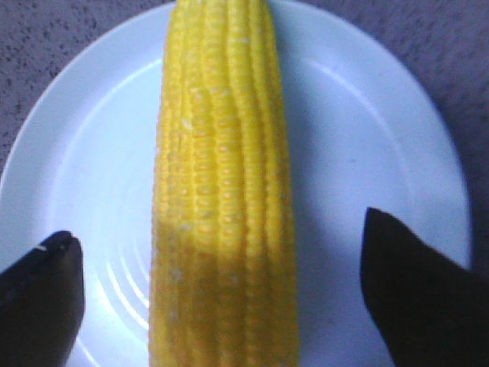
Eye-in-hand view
The separation between the fingertips and the plate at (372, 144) measures 8.6 centimetres.
The gap from the gripper tips to the cob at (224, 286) is around 1.9 centimetres.
